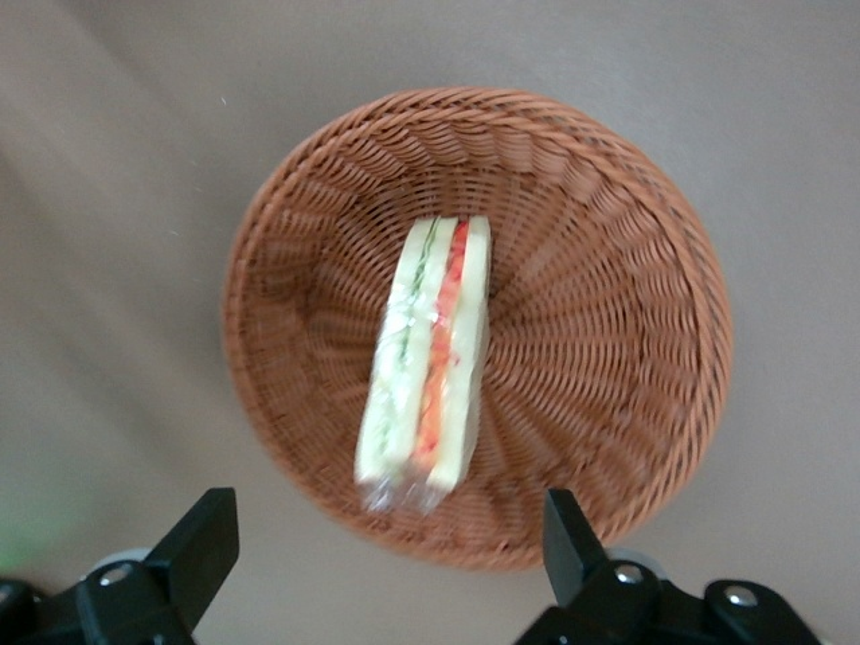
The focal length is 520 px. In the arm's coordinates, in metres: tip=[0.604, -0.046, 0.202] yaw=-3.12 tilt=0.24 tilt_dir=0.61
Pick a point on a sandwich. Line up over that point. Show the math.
Sandwich: pixel (426, 360)
Going straight down, the gripper lands at: (446, 382)
Gap right in the picture ≈ -0.011 m
Gap up in the picture ≈ 0.009 m
Picture right, in the arm's axes = (cos(yaw), sin(yaw)) = (cos(-3.12), sin(-3.12)) = (-1.000, -0.022)
Picture up, in the arm's axes = (-sin(yaw), cos(yaw)) = (0.022, -1.000)
Move = gap right × picture right + gap up × picture up = -0.011 × (-1.000, -0.022) + 0.009 × (0.022, -1.000) = (0.011, -0.009) m
Target = tip + move = (0.604, -0.046) + (0.011, -0.009) = (0.615, -0.055) m
Length of the move = √(0.011² + (-0.009)²) = 0.014 m
Already lined up (within 0.02 m)? 0.014 < 0.02, so yes
